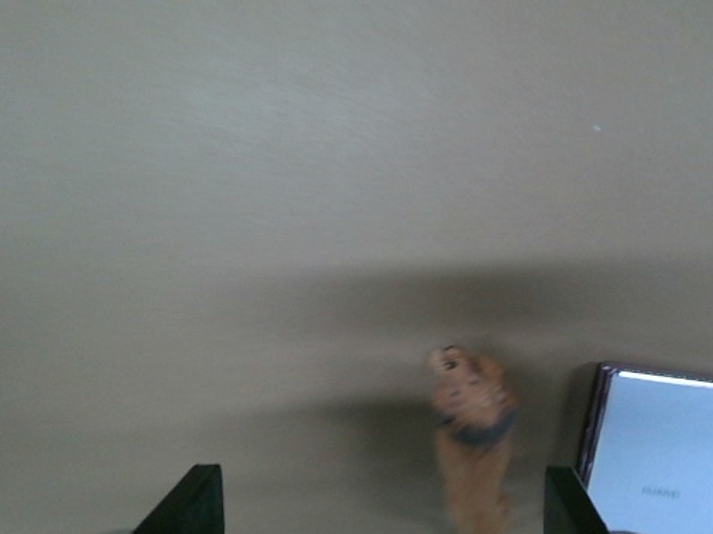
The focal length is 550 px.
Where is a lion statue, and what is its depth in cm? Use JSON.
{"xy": [470, 449], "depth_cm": 21.3}
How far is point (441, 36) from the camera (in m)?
0.249
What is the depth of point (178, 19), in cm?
24.2
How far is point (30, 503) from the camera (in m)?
0.270
